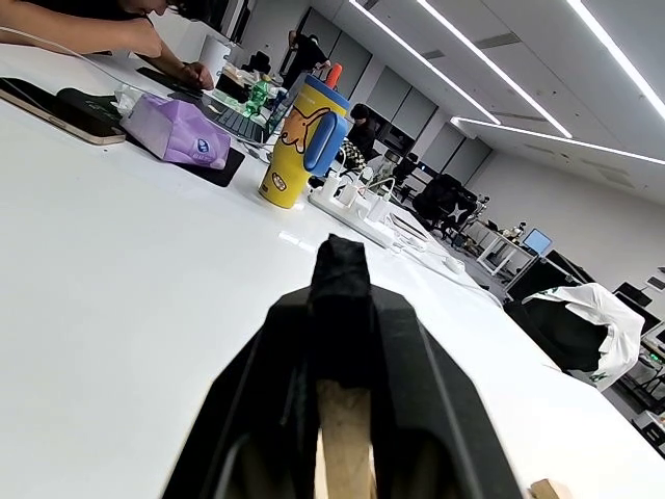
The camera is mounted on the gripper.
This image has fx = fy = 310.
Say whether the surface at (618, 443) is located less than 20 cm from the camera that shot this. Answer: No.
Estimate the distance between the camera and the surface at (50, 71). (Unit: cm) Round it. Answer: 50
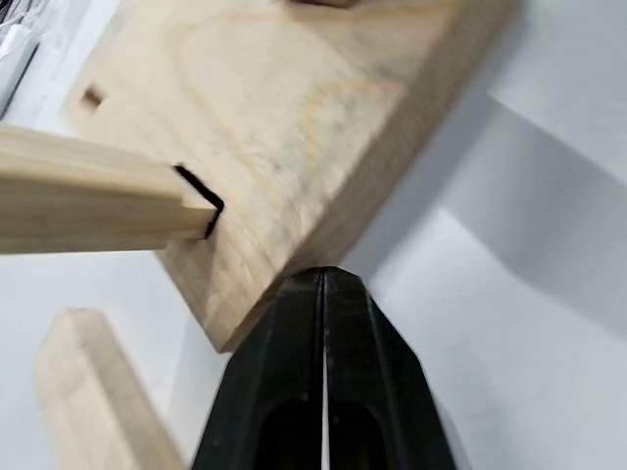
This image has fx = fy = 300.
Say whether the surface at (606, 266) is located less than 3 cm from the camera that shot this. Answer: No.
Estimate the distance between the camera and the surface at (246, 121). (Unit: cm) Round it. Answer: 10
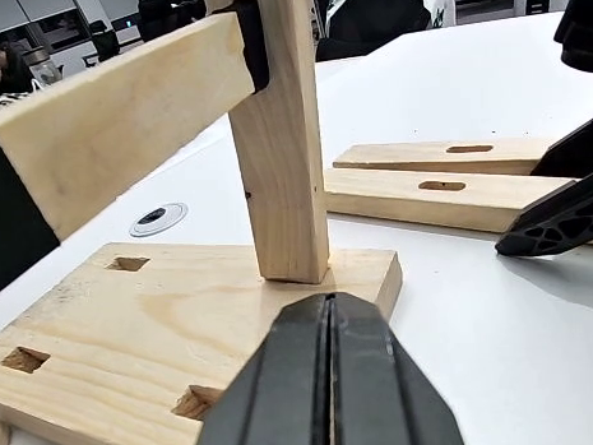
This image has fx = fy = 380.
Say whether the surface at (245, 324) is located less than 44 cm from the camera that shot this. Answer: Yes.
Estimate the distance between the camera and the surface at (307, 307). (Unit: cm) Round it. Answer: 8
